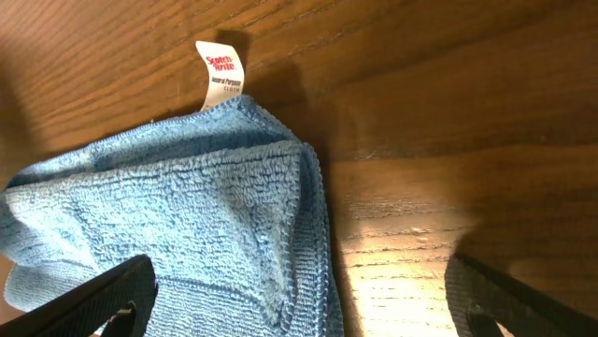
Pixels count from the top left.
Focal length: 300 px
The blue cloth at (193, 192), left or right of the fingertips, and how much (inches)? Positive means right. -1.6
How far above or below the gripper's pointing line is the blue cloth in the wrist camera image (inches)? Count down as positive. -0.5
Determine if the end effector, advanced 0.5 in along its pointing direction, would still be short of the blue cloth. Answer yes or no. yes
